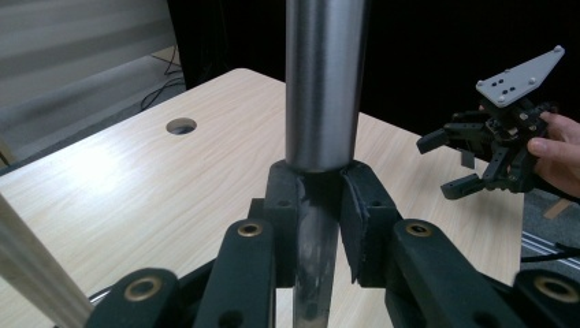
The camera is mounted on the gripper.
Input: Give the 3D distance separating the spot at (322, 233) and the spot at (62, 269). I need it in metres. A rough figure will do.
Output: 0.14 metres
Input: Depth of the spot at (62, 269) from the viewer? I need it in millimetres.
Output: 151 millimetres
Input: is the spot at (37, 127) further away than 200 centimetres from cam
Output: no
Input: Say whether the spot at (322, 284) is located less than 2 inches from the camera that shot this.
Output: no
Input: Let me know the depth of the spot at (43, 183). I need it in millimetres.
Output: 382 millimetres
